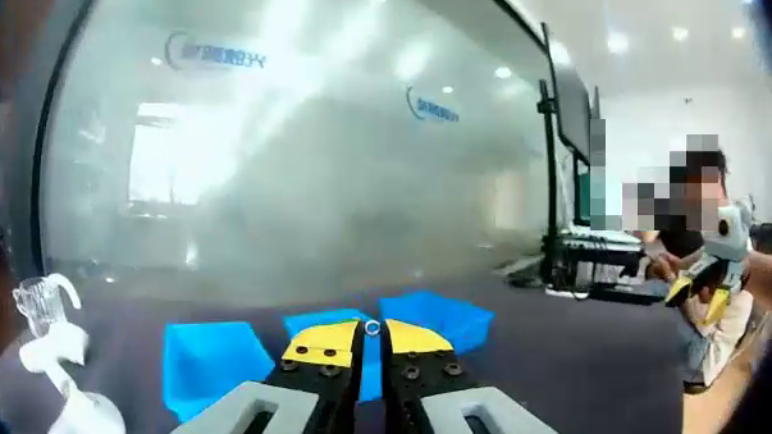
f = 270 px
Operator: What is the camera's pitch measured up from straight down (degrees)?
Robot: Approximately 88 deg
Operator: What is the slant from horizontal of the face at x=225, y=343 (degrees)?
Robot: Approximately 67 deg
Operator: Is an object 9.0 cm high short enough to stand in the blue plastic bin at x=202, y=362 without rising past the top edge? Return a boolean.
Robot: False
